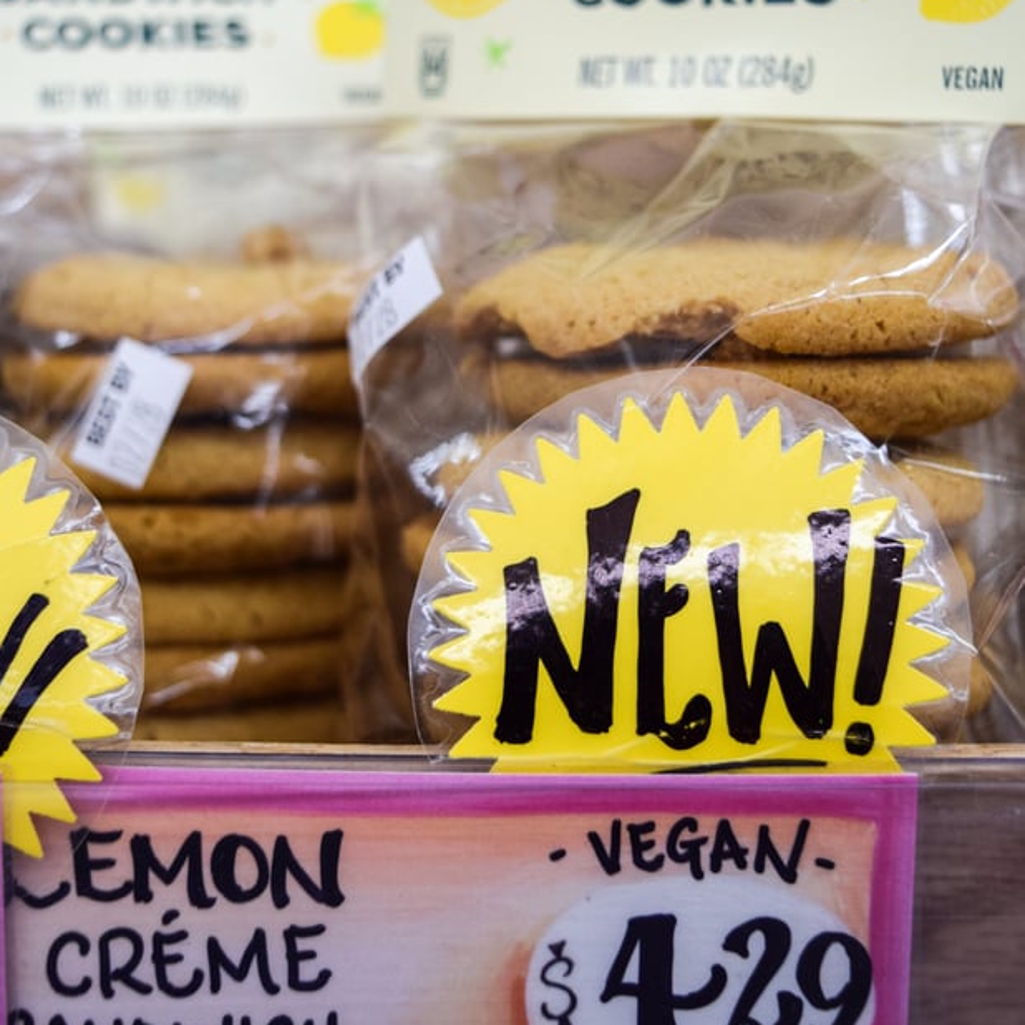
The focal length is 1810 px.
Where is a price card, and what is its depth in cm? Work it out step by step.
Location: (465, 1005)
Edge pixels: (10, 1019), (899, 999)
Size in pixels = sqrt((899 - 10)**2 + (1019 - 999)**2) = 889 px
Actual size ~ 12.3 cm
Distance = focal length * actual size / size in pixels = 1810 * 12.3 / 889 = 25.0 cm
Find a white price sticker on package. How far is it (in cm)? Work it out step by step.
Location: (130, 412)
Edge pixels: (105, 475), (156, 347)
Size in pixels = sqrt((156 - 105)**2 + (475 - 347)**2) = 138 px
Actual size ~ 2.4 cm
Distance = focal length * actual size / size in pixels = 1810 * 2.4 / 138 = 31.5 cm
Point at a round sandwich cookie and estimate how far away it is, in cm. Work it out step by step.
Location: (189, 301)
Edge pixels: (14, 297), (354, 304)
Size in pixels = sqrt((354 - 14)**2 + (304 - 297)**2) = 340 px
Actual size ~ 6.3 cm
Distance = focal length * actual size / size in pixels = 1810 * 6.3 / 340 = 33.5 cm
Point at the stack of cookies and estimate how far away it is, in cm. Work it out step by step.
Location: (216, 470)
Edge pixels: (161, 259), (284, 738)
Size in pixels = sqrt((284 - 161)**2 + (738 - 259)**2) = 495 px
Actual size ~ 9.0 cm
Distance = focal length * actual size / size in pixels = 1810 * 9.0 / 495 = 32.9 cm
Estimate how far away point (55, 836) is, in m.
0.251
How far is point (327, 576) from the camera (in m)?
0.332
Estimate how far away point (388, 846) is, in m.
0.248
